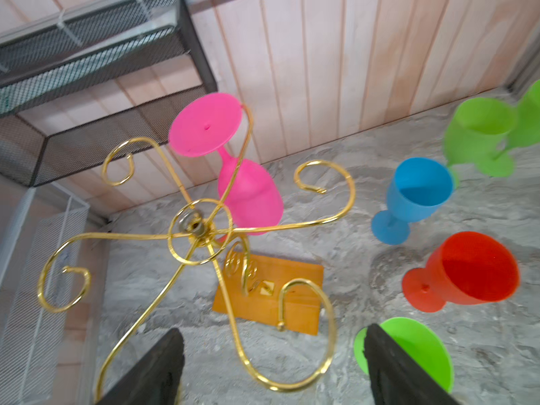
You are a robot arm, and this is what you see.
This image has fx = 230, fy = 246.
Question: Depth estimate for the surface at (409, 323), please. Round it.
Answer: Close to 27 centimeters.

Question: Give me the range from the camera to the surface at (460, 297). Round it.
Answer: Depth: 27 centimeters.

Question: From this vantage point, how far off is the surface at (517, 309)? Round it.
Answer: Its depth is about 38 centimeters.

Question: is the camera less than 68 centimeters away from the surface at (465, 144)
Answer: Yes.

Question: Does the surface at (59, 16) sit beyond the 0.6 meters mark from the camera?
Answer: No.

